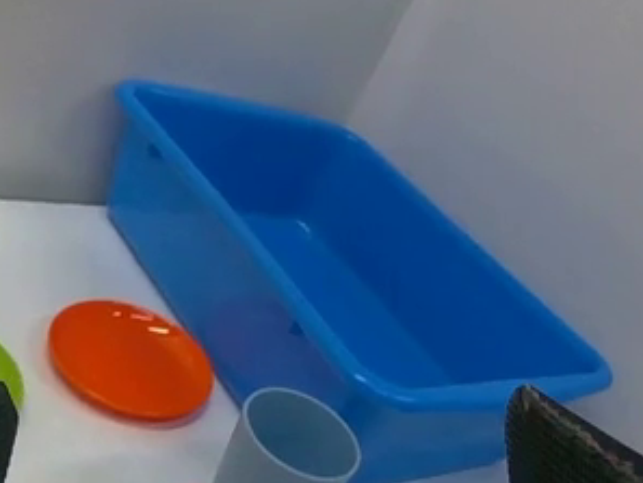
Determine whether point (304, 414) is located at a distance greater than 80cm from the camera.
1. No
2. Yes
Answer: 1
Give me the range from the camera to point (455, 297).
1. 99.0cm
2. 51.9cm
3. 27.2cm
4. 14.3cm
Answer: 1
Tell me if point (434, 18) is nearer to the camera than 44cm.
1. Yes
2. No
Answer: 2
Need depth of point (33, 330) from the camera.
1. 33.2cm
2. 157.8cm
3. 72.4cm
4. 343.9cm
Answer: 3
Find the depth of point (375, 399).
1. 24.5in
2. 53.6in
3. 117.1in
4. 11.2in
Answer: 1
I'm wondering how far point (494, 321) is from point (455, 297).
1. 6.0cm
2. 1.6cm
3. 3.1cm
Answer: 1
